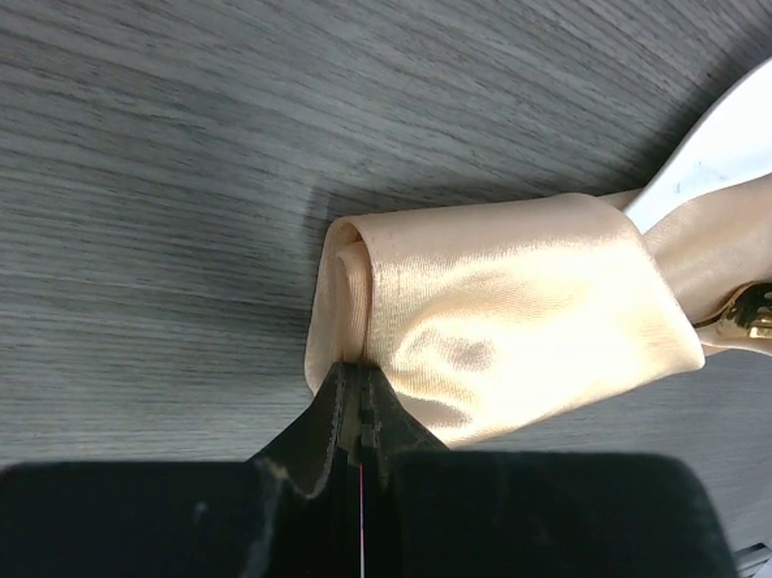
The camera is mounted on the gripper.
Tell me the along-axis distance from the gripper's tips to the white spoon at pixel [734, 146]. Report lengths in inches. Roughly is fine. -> around 3 in
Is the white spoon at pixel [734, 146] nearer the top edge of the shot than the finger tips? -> yes
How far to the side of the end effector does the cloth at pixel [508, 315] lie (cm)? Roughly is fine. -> right by 4 cm
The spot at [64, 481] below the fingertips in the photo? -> yes
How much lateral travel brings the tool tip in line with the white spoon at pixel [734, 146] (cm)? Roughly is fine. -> right by 13 cm
